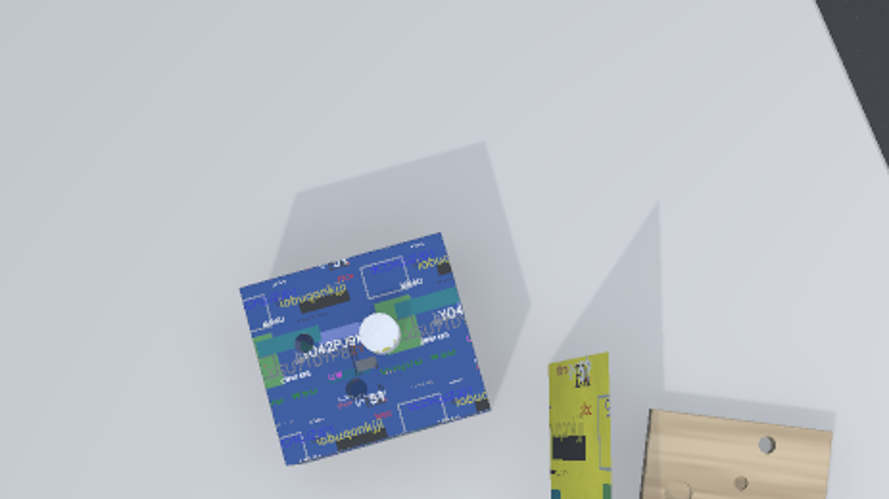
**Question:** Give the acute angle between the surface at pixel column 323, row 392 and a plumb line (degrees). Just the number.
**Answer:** 90

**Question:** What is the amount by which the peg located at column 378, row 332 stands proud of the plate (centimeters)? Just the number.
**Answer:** 1

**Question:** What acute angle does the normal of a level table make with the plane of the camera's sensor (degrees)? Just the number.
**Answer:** 81

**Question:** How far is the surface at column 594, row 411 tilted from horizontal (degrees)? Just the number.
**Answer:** 75

